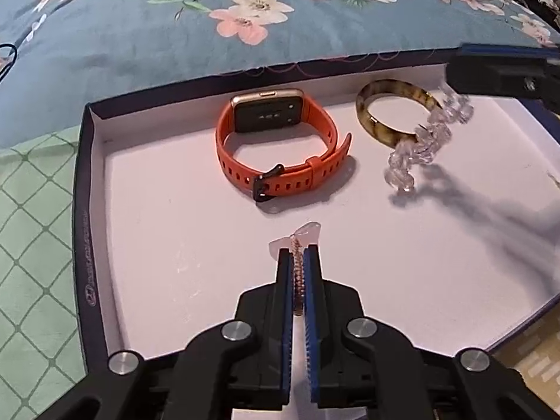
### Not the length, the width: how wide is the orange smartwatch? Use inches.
about 2.7 inches

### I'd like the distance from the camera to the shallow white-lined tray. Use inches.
about 7.3 inches

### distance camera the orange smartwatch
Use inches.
about 8.1 inches

